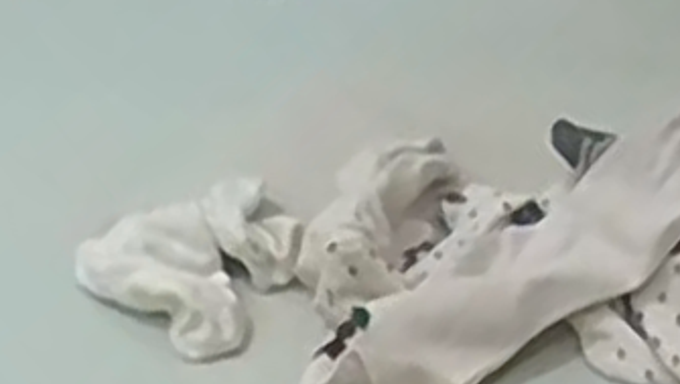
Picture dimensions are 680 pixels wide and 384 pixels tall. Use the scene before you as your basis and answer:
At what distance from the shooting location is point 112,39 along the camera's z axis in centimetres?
100.7

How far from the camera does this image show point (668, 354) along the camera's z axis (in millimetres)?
625

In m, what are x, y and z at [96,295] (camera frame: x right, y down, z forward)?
(-0.132, 0.056, 0.747)

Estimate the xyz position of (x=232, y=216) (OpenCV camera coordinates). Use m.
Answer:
(-0.058, 0.013, 0.745)

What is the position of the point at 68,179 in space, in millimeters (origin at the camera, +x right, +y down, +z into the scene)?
(-176, -8, 899)

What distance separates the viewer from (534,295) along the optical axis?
0.65m

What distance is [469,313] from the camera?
0.64m

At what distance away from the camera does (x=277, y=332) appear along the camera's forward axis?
69.9cm

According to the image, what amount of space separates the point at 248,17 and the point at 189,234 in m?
0.32

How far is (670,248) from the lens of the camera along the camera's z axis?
0.65 meters

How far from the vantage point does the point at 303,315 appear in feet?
2.31

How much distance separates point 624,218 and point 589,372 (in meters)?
0.08

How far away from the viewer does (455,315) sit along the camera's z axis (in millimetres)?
637

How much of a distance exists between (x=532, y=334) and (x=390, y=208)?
0.399 ft

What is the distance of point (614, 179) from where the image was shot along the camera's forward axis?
679mm

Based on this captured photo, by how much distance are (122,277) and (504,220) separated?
20.4 cm
